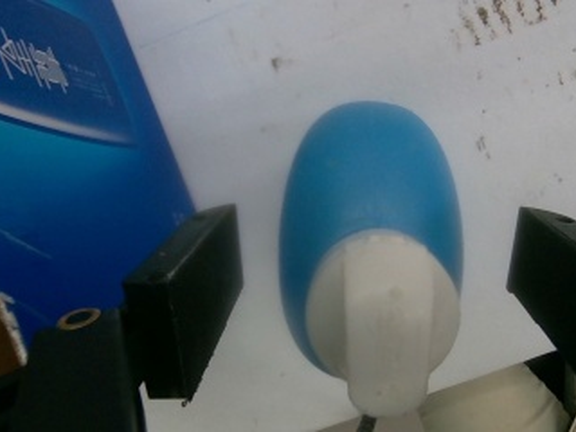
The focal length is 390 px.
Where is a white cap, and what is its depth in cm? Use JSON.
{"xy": [382, 301], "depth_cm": 7.4}
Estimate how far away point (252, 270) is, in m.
0.274
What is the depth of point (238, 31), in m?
0.248
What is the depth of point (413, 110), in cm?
25.7
